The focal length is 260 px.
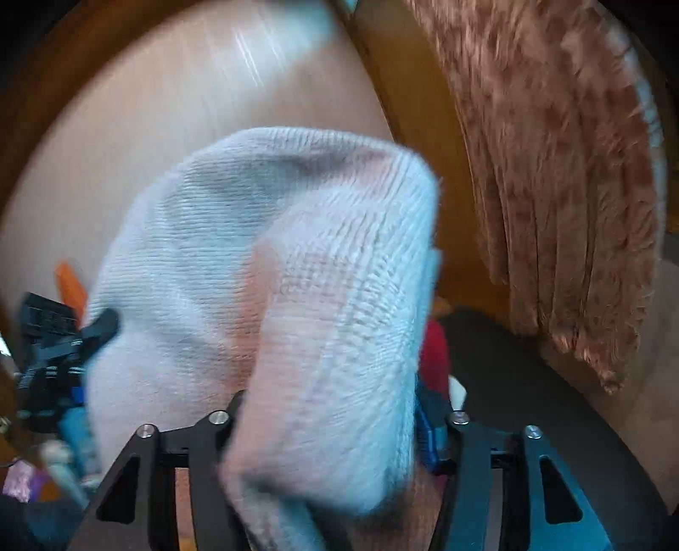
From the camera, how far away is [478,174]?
0.55 m

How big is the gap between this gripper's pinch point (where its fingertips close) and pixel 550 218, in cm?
48.2

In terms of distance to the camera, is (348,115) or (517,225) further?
(348,115)

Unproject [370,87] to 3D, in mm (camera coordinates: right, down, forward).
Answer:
(164, -1076, 1026)

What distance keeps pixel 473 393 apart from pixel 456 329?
0.22m

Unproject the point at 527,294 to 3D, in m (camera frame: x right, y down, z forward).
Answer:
(0.428, 0.001, 0.476)

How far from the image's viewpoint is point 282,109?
1048 millimetres

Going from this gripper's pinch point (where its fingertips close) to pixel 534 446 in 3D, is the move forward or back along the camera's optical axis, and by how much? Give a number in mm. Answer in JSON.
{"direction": "back", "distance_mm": 78}

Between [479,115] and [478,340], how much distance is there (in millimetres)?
551

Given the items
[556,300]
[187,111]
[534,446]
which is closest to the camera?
[534,446]

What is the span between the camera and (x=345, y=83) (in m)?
1.01

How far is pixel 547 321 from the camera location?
43.5 centimetres

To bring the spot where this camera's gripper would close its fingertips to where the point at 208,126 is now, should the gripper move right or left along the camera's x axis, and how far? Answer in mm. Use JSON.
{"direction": "left", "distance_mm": 683}

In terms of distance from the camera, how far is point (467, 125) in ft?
1.60

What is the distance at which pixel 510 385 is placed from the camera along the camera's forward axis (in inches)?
16.94

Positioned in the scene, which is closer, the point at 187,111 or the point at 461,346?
the point at 461,346

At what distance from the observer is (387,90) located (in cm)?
96.1

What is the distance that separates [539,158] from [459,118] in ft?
0.95

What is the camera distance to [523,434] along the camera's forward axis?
0.06 m

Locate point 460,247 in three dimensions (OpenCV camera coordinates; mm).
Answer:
(552, -212, 1078)

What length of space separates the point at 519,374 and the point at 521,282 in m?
0.20

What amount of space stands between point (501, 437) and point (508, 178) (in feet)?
1.77

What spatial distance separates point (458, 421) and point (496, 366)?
536mm

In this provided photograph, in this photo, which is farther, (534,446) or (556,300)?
(556,300)

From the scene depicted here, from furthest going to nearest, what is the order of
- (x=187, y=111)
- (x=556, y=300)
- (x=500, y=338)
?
(x=187, y=111) → (x=500, y=338) → (x=556, y=300)

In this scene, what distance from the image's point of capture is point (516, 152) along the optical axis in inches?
13.86

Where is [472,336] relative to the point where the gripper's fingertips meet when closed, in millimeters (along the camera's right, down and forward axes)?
(342, 71, 469)
